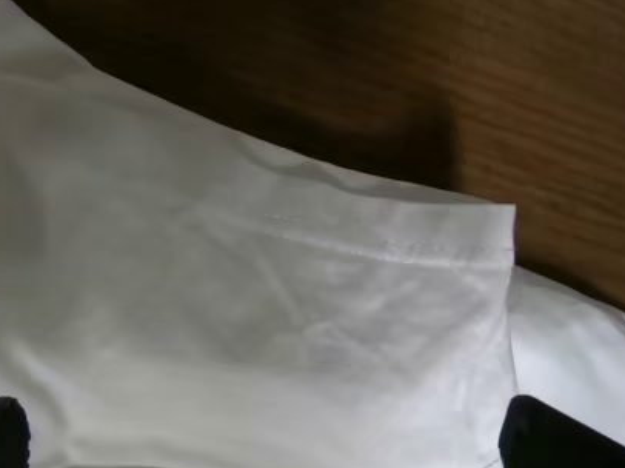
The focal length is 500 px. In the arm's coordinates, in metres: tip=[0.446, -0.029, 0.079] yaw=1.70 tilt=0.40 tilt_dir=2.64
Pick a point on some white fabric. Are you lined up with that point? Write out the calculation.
White fabric: at (240, 320)
Where the gripper would land: (199, 318)
Gap right in the picture ≈ 0.014 m
Gap up in the picture ≈ -0.001 m
Picture right, in the arm's axes = (cos(yaw), sin(yaw)) = (cos(1.70), sin(1.70)) = (-0.129, 0.992)
Picture up, in the arm's axes = (-sin(yaw), cos(yaw)) = (-0.992, -0.129)
Move = gap right * picture right + gap up * picture up = 0.014 * (-0.129, 0.992) + (-0.001) * (-0.992, -0.129) = (-0.001, 0.014) m
Target = tip + move = (0.446, -0.029) + (-0.001, 0.014) = (0.445, -0.015) m
Length of the move = sqrt((-0.001)^2 + 0.014^2) = 0.014 m
Lined up (within 0.02 m)? 0.014 < 0.02, so yes
